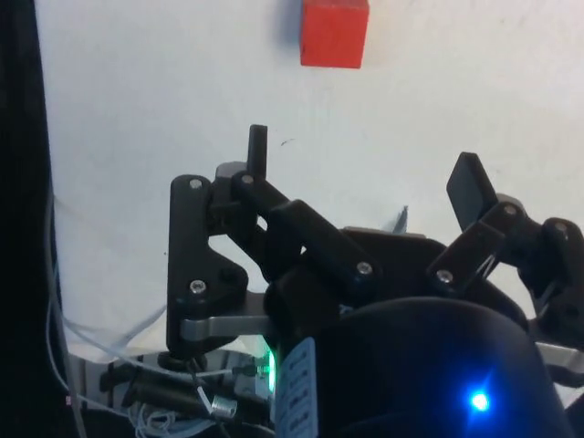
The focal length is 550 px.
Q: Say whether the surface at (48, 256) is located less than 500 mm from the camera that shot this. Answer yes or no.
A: No
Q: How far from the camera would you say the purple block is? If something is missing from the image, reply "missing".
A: missing
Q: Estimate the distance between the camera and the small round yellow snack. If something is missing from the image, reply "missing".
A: missing
